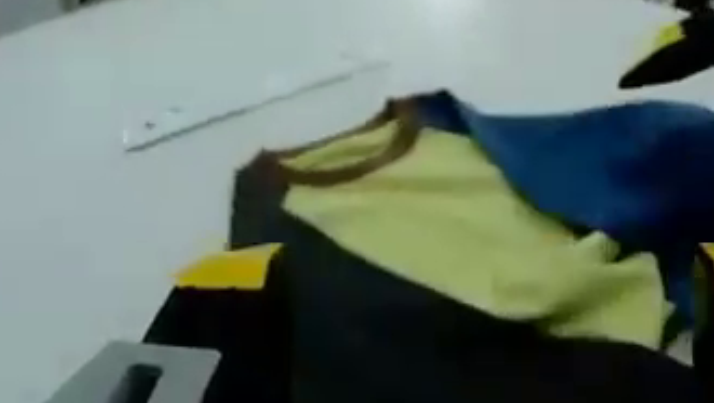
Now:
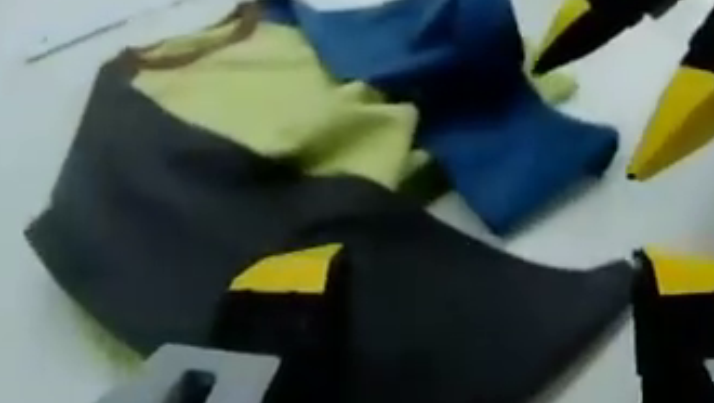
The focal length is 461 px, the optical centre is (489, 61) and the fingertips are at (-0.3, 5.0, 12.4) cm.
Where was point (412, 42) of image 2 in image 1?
[618, 171]
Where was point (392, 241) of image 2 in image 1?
out of view
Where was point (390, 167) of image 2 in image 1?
[651, 330]
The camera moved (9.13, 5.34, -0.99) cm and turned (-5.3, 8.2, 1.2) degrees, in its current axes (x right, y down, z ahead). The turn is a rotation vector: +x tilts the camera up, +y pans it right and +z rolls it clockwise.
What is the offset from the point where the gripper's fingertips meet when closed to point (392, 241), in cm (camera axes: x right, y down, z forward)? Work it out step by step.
In image 1: out of view, so can't triangulate
Depth by eye ≈ 16.8 cm
Right of the camera ≈ -3.8 cm
Down from the camera ≈ 7.1 cm
Offset = (right, down, depth) - fingertips = (-3.8, 7.1, 16.8) - (-0.3, 5.0, 12.4) = (-3.5, 2.1, 4.4) cm
Would closing now pinch that exact spot? no
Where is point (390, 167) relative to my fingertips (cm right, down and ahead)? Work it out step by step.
In image 1: (651, 330)
Lens distortion: too large to triangulate
Depth by eye ≈ 19.6 cm
Right of the camera ≈ -4.3 cm
Down from the camera ≈ 4.7 cm
Offset = (right, down, depth) - fingertips = (-4.3, 4.7, 19.6) - (-0.3, 5.0, 12.4) = (-4.0, -0.3, 7.2) cm
Would closing now pinch that exact spot? no
